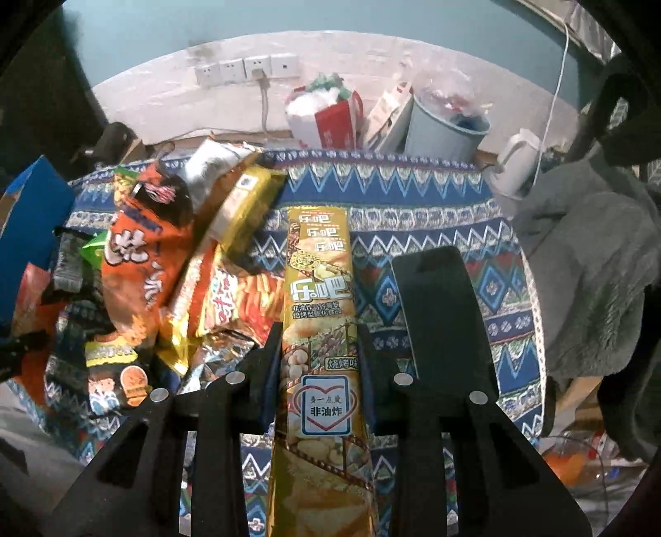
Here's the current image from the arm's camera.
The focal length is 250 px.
camera-to-spot at [513, 390] distance: 0.159 metres
distance from camera to the spot at [142, 134]: 0.760 metres
which nearer the spot at [245, 415] vs the spot at [489, 232]: The spot at [245, 415]
Euclidean distance the spot at [245, 415] to the spot at [513, 390]: 0.227 metres
